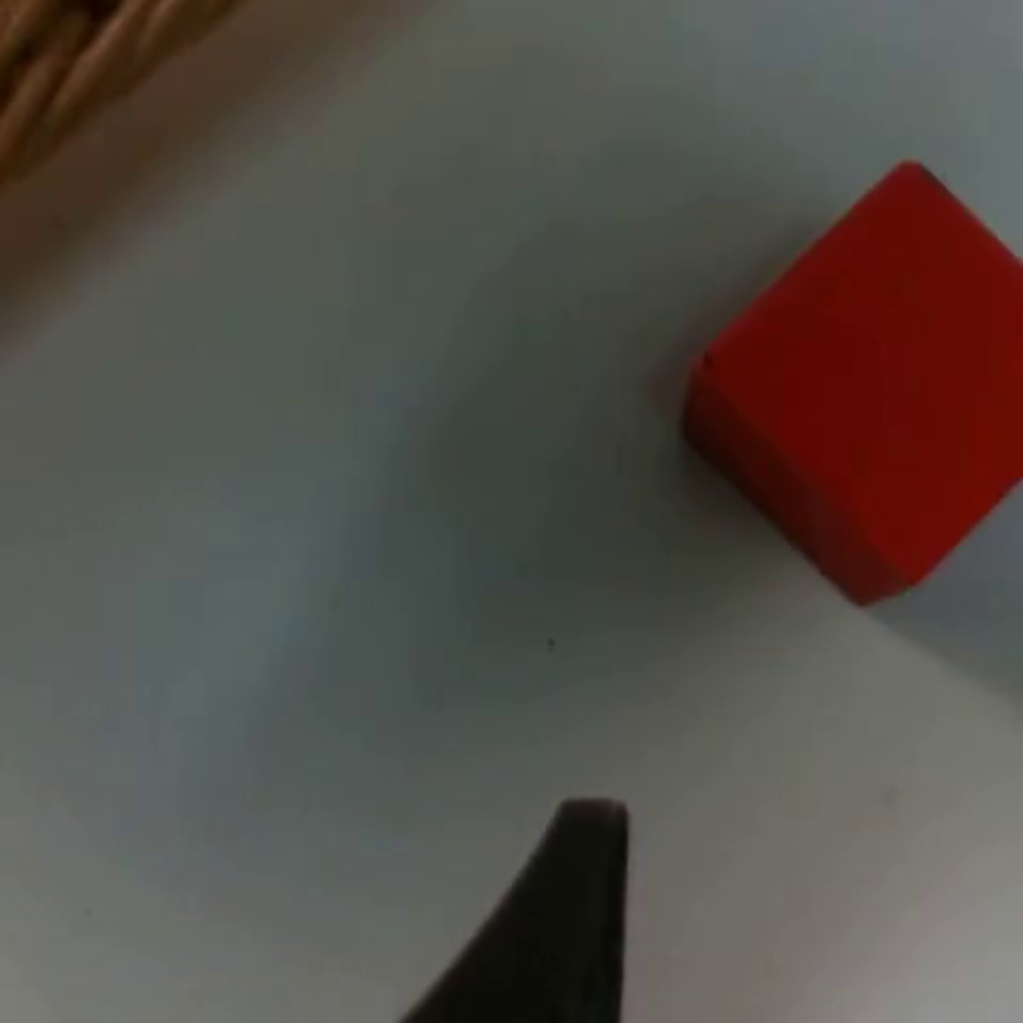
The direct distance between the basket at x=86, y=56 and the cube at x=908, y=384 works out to fifteen centimetres.
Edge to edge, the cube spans six centimetres.
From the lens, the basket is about twenty-three centimetres away.
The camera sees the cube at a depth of twenty centimetres.
